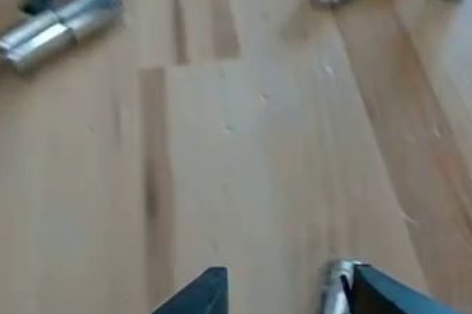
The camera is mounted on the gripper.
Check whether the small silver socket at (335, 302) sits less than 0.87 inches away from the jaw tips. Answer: no
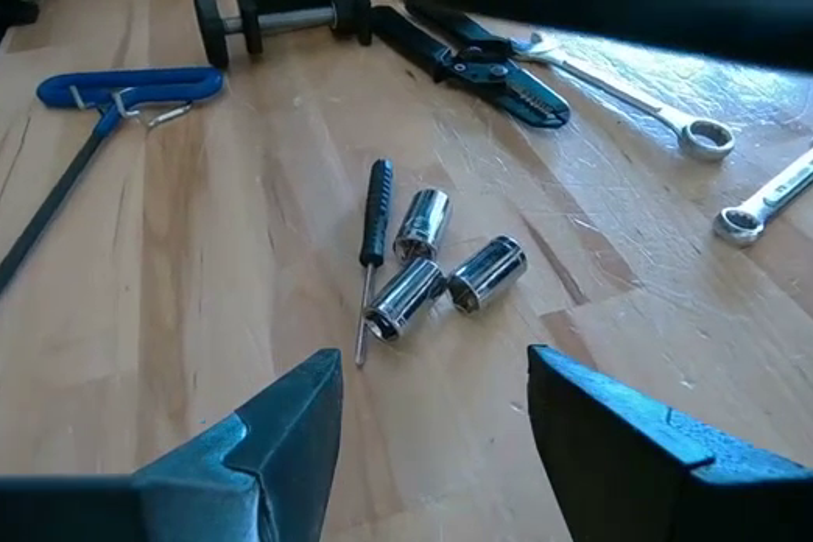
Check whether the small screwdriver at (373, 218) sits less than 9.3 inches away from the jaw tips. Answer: yes
